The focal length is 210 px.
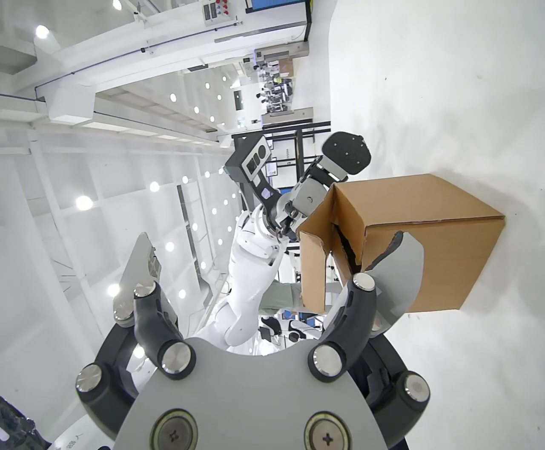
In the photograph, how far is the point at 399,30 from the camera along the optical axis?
17.0 centimetres

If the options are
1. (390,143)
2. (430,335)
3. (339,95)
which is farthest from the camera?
(339,95)

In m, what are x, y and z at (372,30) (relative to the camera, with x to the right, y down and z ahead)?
(0.145, -0.233, 0.221)

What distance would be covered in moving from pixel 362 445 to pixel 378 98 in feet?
1.017

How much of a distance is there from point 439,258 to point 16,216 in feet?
13.697

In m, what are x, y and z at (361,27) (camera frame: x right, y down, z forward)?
(0.147, -0.265, 0.248)

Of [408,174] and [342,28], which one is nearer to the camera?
[408,174]

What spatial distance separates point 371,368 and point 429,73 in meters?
0.211

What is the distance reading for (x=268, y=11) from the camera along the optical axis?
9.324 feet

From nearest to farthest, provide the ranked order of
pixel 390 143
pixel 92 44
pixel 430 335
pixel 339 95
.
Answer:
pixel 430 335, pixel 390 143, pixel 339 95, pixel 92 44

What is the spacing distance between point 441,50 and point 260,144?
0.195 meters

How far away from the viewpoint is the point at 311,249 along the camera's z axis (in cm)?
15.1

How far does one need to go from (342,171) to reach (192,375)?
0.257 meters

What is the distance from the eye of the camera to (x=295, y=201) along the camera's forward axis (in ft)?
0.849

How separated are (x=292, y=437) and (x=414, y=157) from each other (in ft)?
0.745

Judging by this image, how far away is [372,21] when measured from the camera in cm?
21.6

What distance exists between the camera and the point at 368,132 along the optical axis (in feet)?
0.909

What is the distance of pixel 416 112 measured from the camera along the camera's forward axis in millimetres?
168

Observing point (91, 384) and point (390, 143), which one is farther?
point (390, 143)

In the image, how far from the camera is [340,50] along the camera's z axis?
346 mm

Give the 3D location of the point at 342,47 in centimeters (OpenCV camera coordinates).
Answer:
(15.7, -30.8, 32.9)

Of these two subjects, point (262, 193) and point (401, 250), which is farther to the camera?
point (262, 193)

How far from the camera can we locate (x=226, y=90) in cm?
531.7
